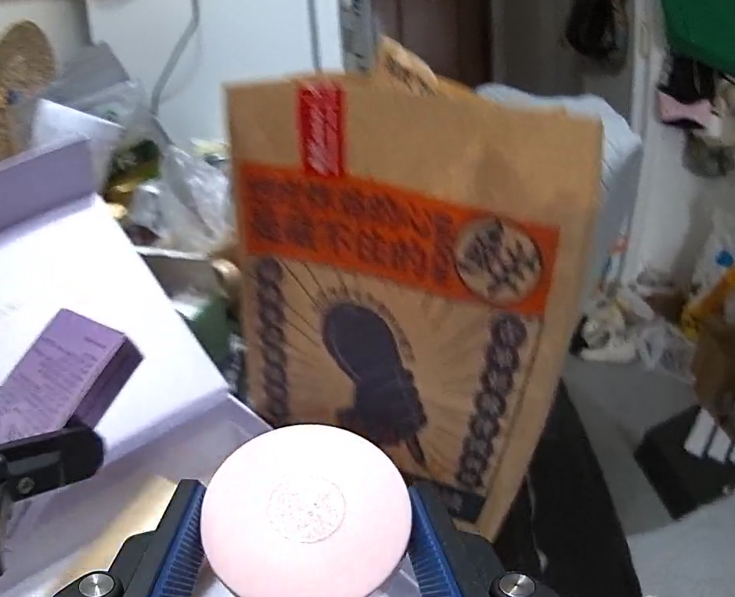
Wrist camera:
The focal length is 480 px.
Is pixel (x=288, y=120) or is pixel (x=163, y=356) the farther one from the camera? pixel (x=163, y=356)
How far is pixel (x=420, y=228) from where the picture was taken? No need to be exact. 0.18 meters
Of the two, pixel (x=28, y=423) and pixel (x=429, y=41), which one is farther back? pixel (x=429, y=41)
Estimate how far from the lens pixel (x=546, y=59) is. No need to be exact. 2.45 meters
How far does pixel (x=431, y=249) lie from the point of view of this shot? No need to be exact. 0.18 meters
